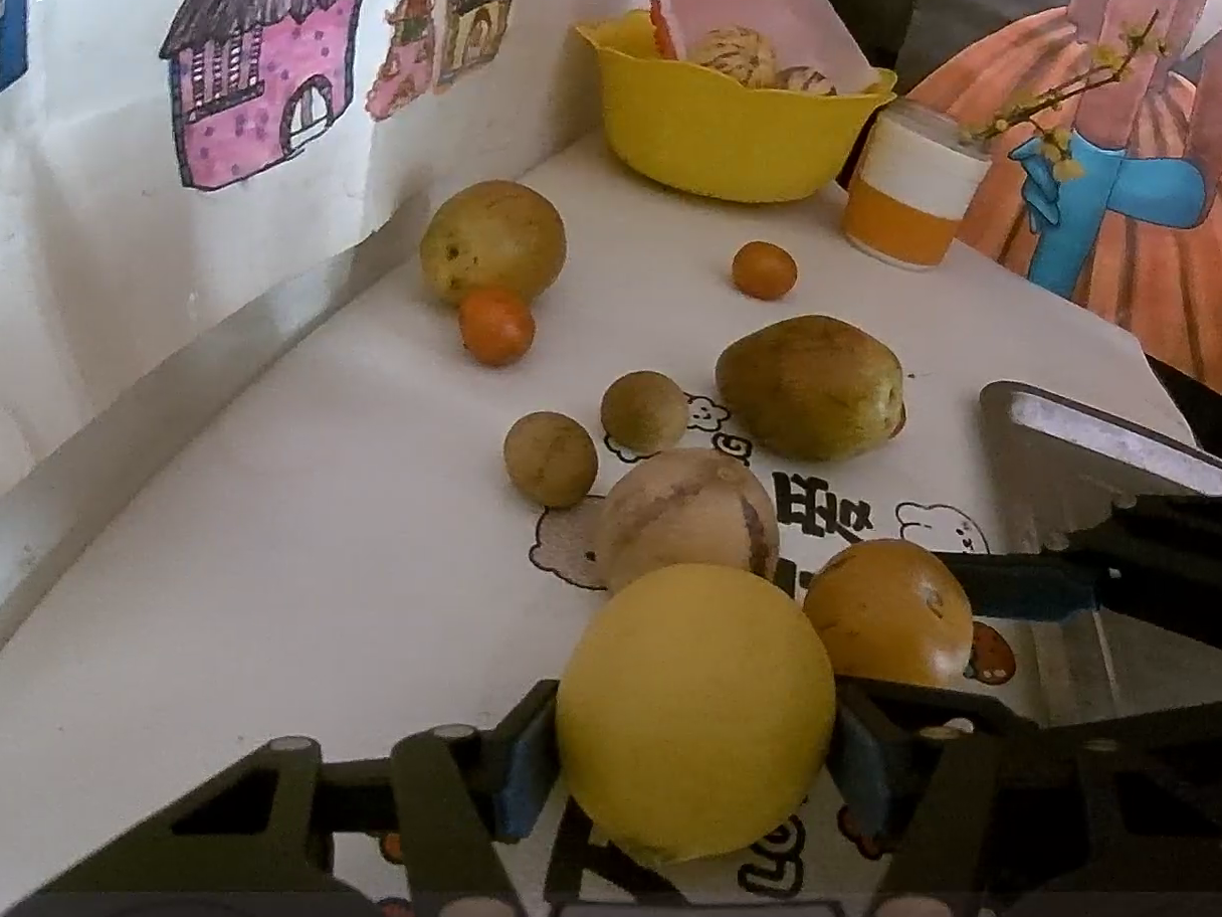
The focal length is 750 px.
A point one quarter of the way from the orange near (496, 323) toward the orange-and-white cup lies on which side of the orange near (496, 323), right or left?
Right.

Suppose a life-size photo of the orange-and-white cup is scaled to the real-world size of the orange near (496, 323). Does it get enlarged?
No.

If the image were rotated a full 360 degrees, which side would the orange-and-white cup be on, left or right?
Right.

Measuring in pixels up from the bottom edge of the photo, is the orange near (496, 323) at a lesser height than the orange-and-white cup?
Yes.

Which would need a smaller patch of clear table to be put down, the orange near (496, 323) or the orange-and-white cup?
The orange.

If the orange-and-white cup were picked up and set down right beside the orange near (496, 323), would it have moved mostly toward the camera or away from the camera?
Toward the camera.

